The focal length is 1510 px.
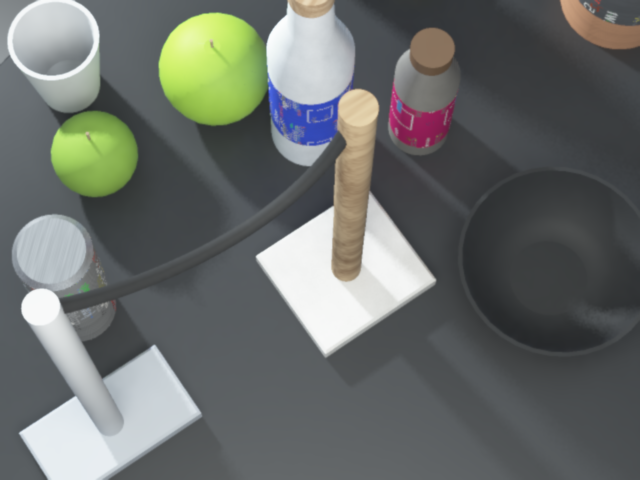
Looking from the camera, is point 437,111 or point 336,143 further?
point 437,111

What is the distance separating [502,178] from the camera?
3.749ft

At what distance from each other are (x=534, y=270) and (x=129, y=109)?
13.07 inches

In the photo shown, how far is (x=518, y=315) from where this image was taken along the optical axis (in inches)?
43.41

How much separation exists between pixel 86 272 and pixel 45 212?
0.165m

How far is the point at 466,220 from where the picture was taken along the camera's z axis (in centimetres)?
108.1

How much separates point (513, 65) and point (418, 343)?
237mm

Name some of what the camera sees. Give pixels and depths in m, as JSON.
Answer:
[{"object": "cup", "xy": [58, 51], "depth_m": 1.155}]

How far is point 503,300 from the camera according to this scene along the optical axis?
110.6 centimetres

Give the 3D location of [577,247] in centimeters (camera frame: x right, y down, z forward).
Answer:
(19.2, 0.6, 112.1)

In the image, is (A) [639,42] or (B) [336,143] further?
(A) [639,42]

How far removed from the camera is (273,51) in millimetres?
1011

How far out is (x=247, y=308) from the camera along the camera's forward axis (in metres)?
1.108

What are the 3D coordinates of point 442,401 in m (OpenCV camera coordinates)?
(0.088, 0.117, 1.087)

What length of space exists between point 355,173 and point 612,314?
28.8 cm

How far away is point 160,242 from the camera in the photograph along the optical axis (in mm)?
1124

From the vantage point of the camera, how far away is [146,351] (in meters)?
1.083

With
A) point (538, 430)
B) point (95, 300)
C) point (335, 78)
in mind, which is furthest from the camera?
point (538, 430)
